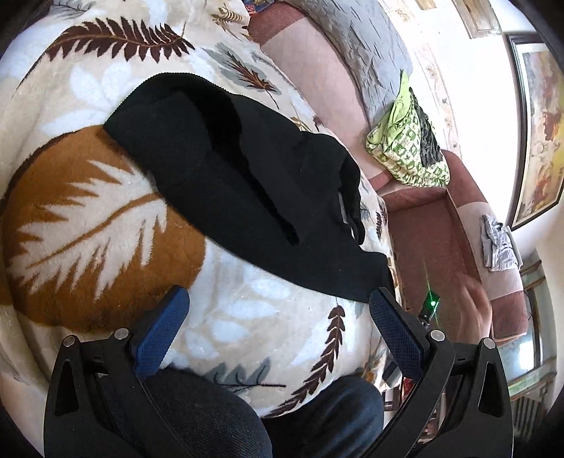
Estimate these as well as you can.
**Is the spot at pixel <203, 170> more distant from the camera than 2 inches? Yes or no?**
yes

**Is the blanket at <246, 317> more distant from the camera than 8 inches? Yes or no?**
no

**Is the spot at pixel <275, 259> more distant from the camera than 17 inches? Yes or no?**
no

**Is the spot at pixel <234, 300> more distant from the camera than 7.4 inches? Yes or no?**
no

